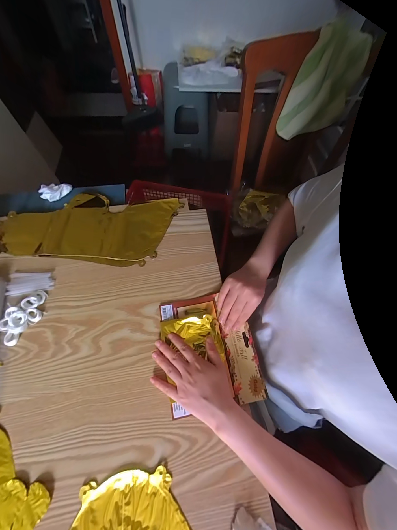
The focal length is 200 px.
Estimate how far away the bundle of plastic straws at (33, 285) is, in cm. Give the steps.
Opposite edges: (7, 285), (54, 283)
Physical size ≈ 9.7 cm
Apparent size = √((54 − 7)² + (285 − 283)²) = 47 px
Depth = focal length × physical size / apparent size = 200 × 9.7 / 47 = 41.3 cm
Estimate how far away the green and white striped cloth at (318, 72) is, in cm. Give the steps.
Opposite edges: (348, 24), (287, 140)
Physical size ≈ 41.6 cm
Apparent size = √((348 − 287)² + (140 − 24)²) = 131 px
Depth = focal length × physical size / apparent size = 200 × 41.6 / 131 = 63.5 cm
